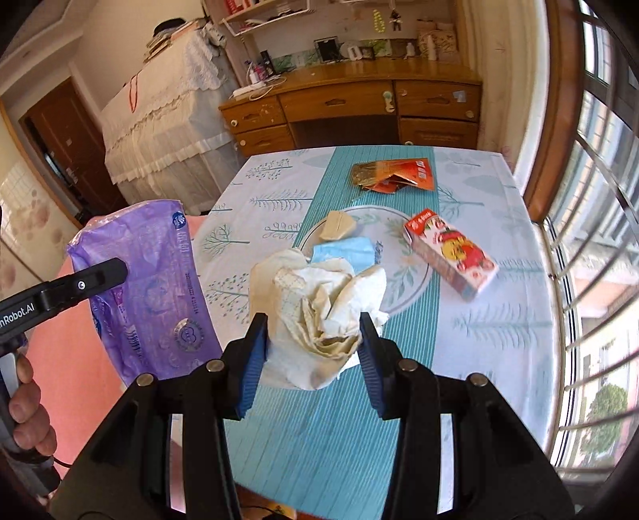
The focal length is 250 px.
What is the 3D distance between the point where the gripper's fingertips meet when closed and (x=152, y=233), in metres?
0.122

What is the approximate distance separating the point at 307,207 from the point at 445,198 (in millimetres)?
251

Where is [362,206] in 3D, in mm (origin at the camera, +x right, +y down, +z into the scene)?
(85, -77, 414)

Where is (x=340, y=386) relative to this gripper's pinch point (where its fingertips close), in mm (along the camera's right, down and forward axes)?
(30, 118, 124)

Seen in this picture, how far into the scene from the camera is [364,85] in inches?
30.38

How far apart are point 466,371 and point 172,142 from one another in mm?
1594

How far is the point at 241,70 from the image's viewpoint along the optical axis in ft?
3.529

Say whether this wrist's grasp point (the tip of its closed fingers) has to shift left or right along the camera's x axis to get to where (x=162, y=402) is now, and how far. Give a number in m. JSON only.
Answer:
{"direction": "left", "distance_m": 0.050}

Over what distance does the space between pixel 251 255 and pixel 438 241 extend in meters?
0.298

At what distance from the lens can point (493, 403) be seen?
48 mm

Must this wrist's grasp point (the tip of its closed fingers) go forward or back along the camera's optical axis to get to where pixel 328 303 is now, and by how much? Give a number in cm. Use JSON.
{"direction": "back", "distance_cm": 2.3}

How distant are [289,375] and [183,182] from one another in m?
1.684

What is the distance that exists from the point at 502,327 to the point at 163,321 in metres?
0.355

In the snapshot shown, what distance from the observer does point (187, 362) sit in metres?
0.143

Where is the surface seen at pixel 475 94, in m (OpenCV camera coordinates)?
(0.592, -0.573, 0.617)

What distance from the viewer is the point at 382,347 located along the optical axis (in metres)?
0.084

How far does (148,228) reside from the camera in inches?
5.57

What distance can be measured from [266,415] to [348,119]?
103.5 cm

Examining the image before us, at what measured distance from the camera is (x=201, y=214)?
1.664m

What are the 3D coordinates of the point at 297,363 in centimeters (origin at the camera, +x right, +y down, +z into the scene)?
(-0.7, 4.9, 10.1)

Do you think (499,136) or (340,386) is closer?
(340,386)

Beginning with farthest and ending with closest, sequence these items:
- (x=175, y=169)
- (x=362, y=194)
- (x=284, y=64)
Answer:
(x=175, y=169), (x=284, y=64), (x=362, y=194)

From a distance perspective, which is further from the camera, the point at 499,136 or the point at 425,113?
the point at 425,113

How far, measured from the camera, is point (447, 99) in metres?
0.687

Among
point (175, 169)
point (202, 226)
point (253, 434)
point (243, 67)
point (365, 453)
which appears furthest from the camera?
point (175, 169)

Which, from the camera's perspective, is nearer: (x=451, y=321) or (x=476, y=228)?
(x=451, y=321)

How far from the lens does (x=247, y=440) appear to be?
23.1 centimetres
